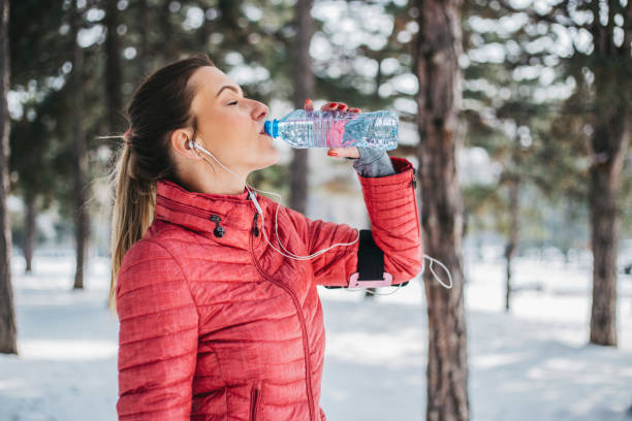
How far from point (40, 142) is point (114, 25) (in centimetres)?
502

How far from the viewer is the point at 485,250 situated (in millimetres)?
46750

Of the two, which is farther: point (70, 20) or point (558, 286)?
point (558, 286)

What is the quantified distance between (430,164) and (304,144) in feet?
6.13

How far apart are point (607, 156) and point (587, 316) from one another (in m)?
5.96

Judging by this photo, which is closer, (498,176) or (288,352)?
(288,352)

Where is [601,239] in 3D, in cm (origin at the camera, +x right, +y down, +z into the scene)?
(490, 51, 788)

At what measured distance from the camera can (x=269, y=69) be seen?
1198 centimetres

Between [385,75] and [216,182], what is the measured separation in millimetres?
12699

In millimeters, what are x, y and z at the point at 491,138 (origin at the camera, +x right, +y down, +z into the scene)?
(4927, -2020, 12914)

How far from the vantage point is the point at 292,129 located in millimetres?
1668

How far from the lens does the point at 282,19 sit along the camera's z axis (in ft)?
45.1

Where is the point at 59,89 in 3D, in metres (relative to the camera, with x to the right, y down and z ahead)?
(-7.07, -3.35, 12.65)

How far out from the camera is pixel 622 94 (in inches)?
237

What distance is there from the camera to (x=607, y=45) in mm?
7344

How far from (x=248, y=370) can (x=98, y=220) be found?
1243 mm

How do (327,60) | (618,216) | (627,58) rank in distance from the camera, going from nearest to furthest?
(627,58) < (618,216) < (327,60)

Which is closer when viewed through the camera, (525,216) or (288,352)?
(288,352)

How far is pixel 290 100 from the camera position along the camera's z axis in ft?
44.3

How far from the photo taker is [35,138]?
42.3ft

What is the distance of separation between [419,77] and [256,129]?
2.29m

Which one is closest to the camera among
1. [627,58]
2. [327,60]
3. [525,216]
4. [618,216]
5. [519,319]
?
[627,58]

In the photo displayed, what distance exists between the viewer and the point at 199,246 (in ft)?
4.30
